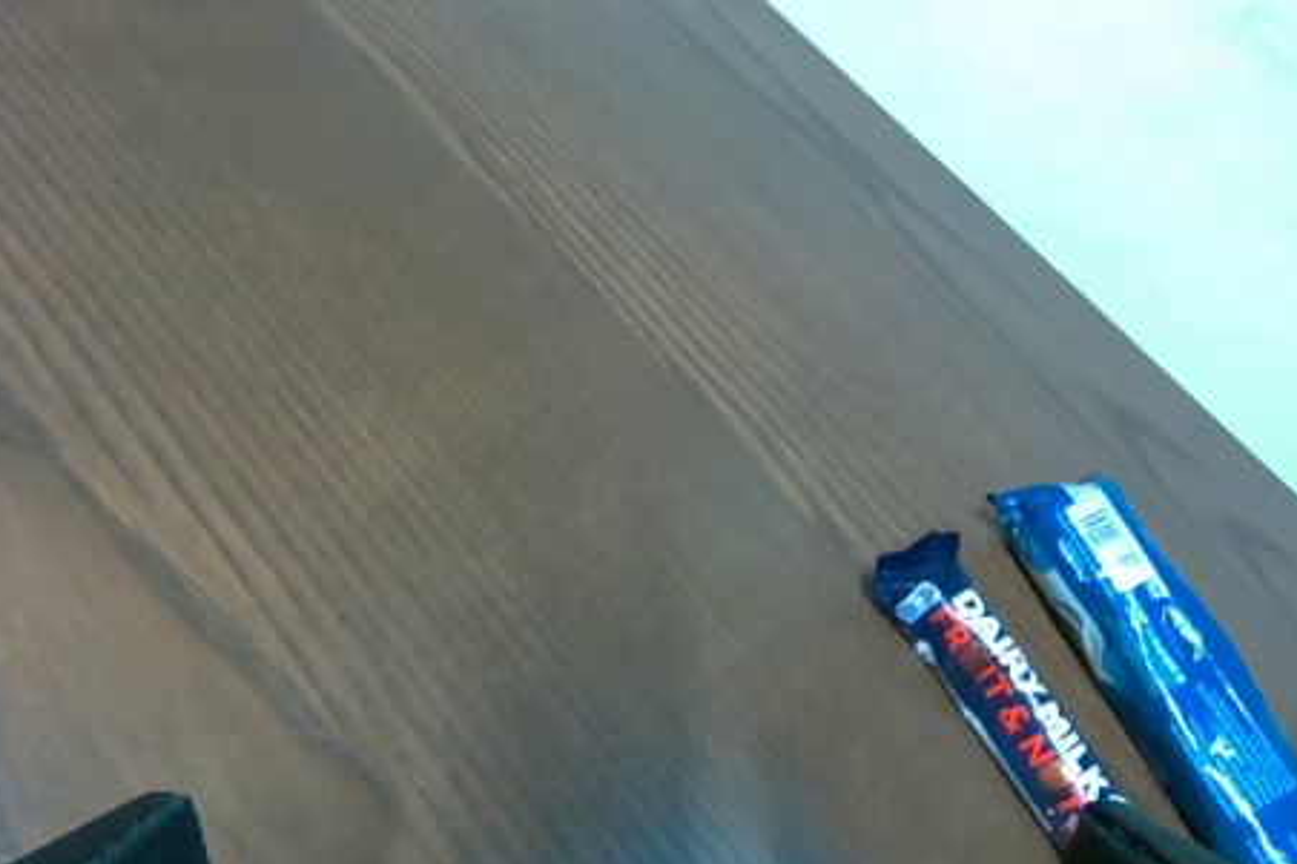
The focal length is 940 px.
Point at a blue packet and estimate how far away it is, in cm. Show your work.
Position in the image: (1146, 635)
Endpoints: (1128, 730), (1240, 660)
Size in the image = sqrt((1240 - 1128)**2 + (730 - 660)**2) = 132 px
Physical size ~ 4.6 cm
Distance from the camera = focal length * physical size / size in the image = 940 * 4.6 / 132 = 32.8 cm
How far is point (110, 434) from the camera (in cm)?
23.4
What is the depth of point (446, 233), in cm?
33.5
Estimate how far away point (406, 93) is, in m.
0.37
